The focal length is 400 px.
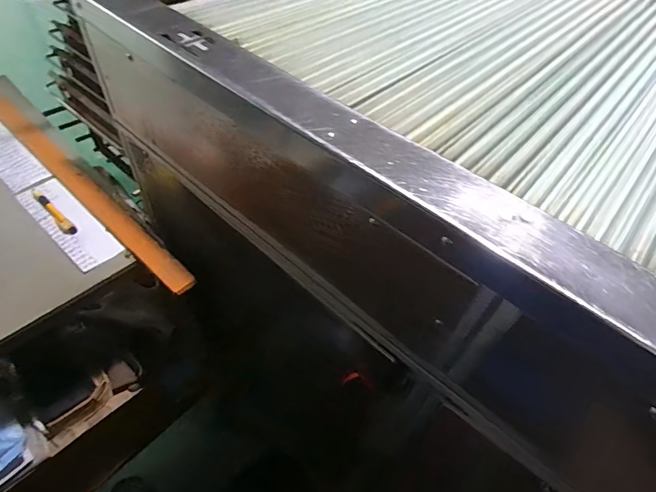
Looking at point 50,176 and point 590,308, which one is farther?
point 50,176

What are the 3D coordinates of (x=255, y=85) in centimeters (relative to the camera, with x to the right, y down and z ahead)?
(-6.6, -14.6, 36.8)

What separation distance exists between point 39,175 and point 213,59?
43.9 cm

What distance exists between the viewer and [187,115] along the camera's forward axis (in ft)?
1.499

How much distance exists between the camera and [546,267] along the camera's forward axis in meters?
0.256

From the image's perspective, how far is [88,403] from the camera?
0.637m

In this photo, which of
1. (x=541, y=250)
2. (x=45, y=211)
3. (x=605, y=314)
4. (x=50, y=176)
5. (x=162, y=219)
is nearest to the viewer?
(x=605, y=314)

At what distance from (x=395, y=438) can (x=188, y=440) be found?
0.670m

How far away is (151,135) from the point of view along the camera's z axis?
54.7cm

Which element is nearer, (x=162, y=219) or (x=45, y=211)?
(x=45, y=211)

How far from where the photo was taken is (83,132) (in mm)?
1041

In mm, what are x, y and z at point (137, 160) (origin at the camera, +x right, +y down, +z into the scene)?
(-299, -135, 631)

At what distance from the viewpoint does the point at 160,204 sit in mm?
720

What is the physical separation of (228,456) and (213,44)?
1085 mm

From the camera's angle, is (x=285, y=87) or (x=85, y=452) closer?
(x=285, y=87)

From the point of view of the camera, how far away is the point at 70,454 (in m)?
0.811

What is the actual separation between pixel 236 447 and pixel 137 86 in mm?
1003

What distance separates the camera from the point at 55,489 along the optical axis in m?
0.803

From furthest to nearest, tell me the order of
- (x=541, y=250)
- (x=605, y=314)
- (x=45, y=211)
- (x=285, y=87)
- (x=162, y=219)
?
(x=162, y=219), (x=45, y=211), (x=285, y=87), (x=541, y=250), (x=605, y=314)

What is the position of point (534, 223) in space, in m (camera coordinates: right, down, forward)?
(0.144, -0.015, 0.280)

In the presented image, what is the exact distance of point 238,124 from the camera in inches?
15.58

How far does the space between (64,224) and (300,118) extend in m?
0.428

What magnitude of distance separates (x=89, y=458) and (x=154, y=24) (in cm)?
84.5
